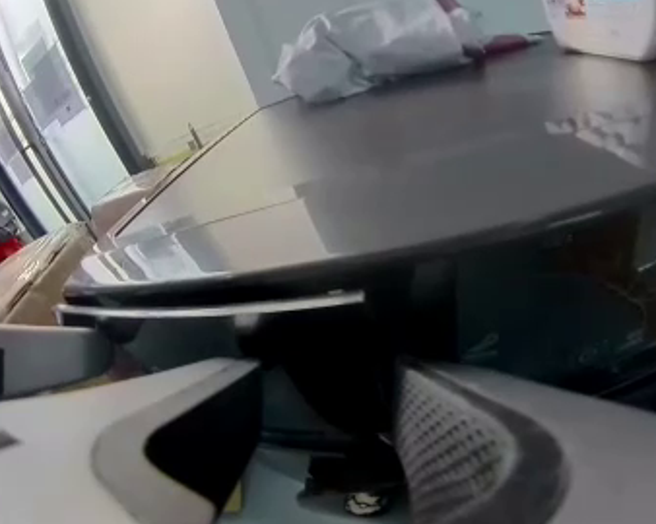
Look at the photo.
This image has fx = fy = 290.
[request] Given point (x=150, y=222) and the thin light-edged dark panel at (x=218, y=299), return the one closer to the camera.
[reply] thin light-edged dark panel at (x=218, y=299)
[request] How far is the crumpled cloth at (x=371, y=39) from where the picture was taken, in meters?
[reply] 0.263
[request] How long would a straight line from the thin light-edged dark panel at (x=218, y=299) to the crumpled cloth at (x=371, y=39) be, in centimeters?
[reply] 31.4
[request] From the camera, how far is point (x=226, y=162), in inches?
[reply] 8.3
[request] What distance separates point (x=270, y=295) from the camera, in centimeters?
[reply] 11.2
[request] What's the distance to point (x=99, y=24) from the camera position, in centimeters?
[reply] 91.5
